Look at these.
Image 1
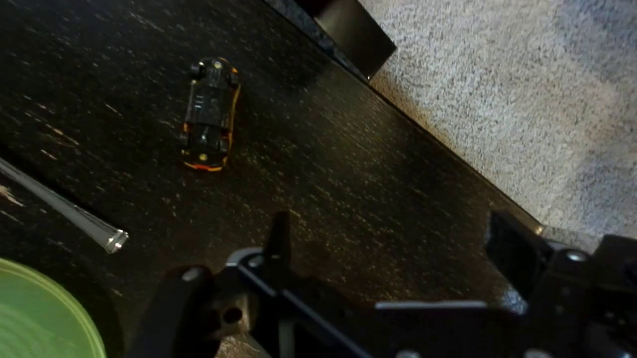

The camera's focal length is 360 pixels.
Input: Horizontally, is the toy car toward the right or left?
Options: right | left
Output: left
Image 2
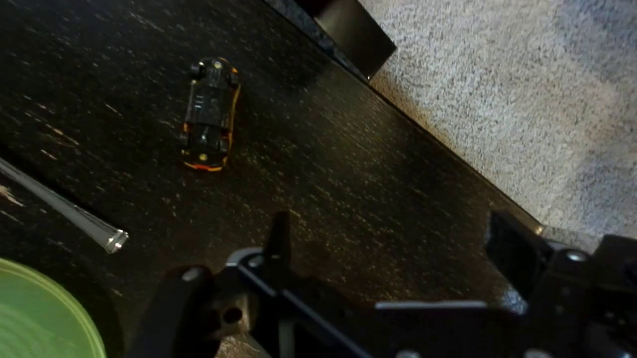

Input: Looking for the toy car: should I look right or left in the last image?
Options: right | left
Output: left
